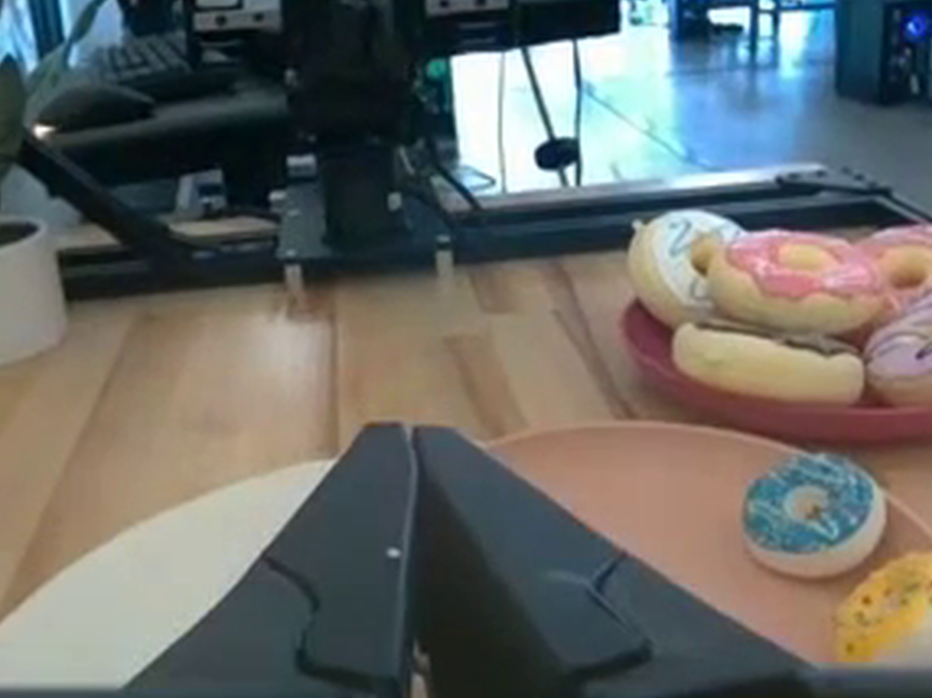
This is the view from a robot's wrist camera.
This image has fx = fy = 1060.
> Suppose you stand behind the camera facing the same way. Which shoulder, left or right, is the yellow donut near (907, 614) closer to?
right
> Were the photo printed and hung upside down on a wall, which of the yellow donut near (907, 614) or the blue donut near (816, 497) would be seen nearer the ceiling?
the yellow donut
